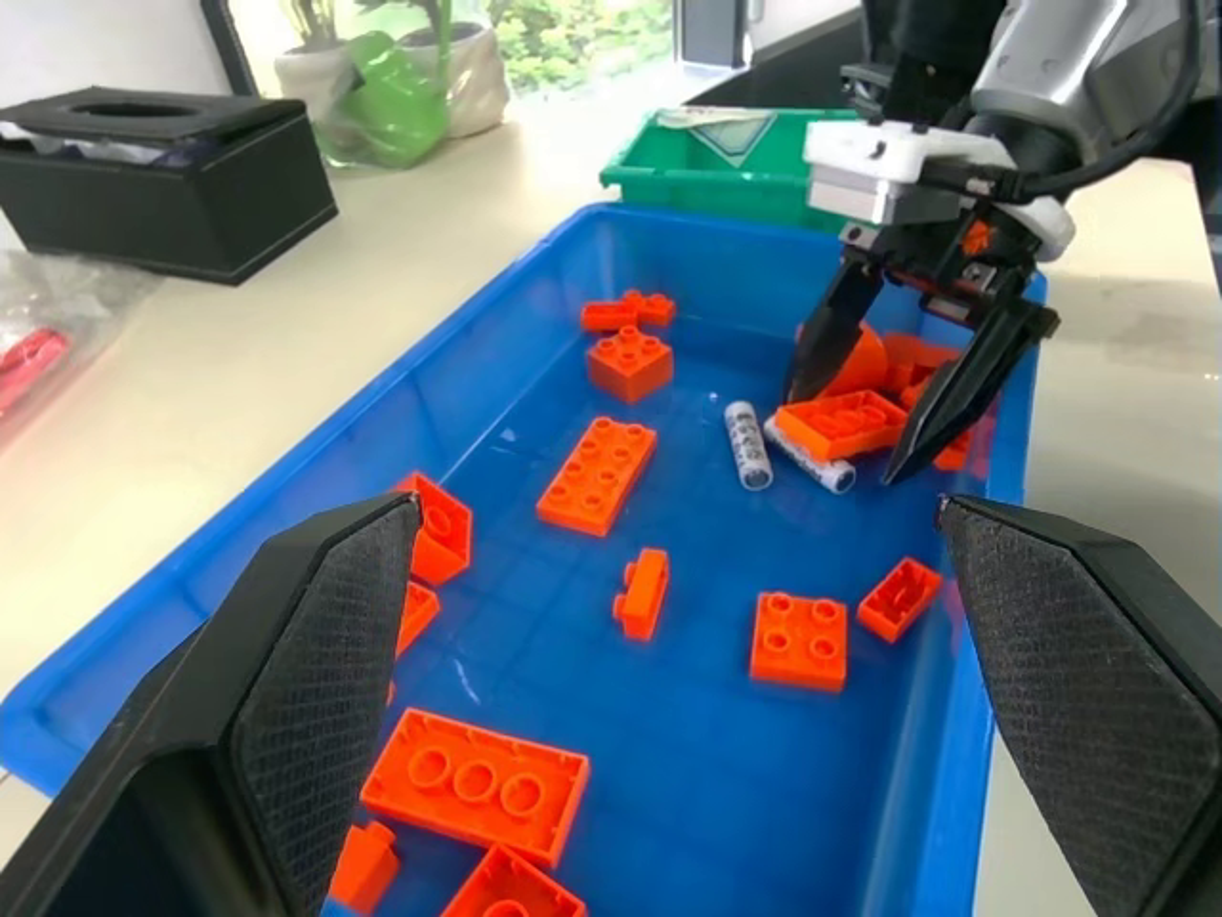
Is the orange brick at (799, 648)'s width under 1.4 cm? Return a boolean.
False

